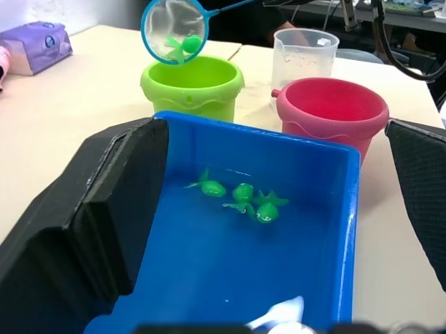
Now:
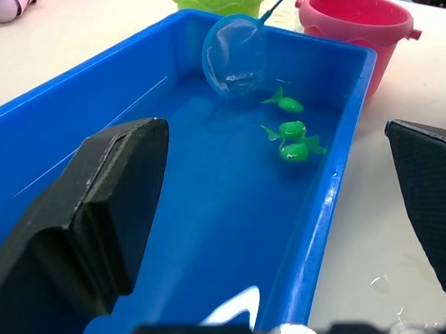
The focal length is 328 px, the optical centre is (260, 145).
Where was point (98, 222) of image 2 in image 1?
on the gripper
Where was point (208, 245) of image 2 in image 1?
out of view
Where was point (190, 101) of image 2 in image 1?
[172, 207]
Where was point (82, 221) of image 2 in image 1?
on the gripper
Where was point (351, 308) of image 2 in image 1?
out of view
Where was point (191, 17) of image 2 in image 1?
[168, 120]
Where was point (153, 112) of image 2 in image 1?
hidden
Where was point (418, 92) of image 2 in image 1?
hidden
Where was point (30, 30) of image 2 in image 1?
out of view
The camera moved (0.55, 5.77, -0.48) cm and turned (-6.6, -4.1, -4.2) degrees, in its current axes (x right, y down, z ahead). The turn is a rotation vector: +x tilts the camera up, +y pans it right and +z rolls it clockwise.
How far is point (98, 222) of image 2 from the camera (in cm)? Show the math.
Same point in image 1: it moves with the camera, so can't triangulate
Depth by eye ~ 5.8 cm
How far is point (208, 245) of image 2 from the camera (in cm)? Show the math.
Same point in image 1: out of view, so can't triangulate
Depth by eye ~ 19.4 cm
